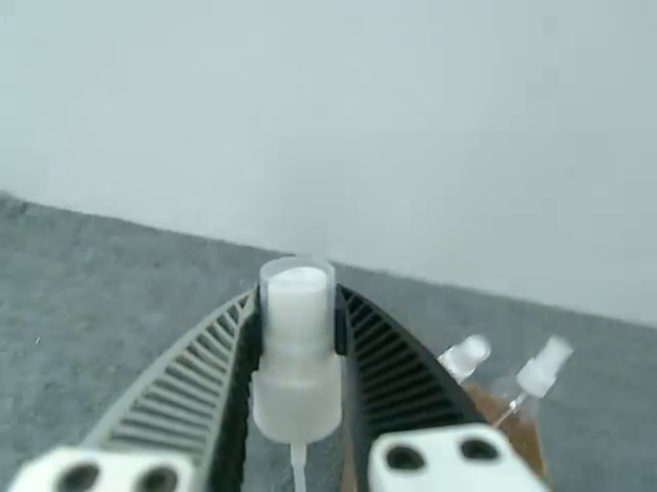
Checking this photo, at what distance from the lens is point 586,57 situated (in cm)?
43.4

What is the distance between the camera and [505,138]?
19.68 inches

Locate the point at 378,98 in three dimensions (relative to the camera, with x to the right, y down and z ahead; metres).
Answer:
(0.052, -0.154, 0.473)

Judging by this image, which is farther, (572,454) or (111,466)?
(572,454)

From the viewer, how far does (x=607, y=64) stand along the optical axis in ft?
1.440

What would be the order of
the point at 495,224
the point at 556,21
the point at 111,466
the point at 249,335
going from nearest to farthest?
the point at 111,466 → the point at 249,335 → the point at 556,21 → the point at 495,224

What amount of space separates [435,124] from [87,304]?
393 millimetres

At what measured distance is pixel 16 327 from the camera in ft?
1.333

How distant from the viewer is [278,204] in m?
0.557

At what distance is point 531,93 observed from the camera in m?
0.465

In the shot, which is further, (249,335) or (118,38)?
(118,38)

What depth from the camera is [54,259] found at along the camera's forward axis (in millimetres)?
472

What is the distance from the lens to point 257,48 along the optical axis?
0.435 m

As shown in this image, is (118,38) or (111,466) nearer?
(111,466)

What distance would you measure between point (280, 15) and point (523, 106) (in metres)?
0.256

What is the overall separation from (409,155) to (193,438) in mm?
470

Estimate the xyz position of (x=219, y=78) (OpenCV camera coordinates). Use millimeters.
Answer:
(-106, -168, 455)

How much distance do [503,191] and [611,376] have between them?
0.286 metres

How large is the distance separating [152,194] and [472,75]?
14.67 inches

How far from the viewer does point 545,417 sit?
0.519 meters

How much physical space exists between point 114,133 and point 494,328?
20.15 inches

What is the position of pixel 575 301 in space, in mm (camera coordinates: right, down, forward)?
(360, 76, 675)

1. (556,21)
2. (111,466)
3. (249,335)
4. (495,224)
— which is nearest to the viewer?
(111,466)
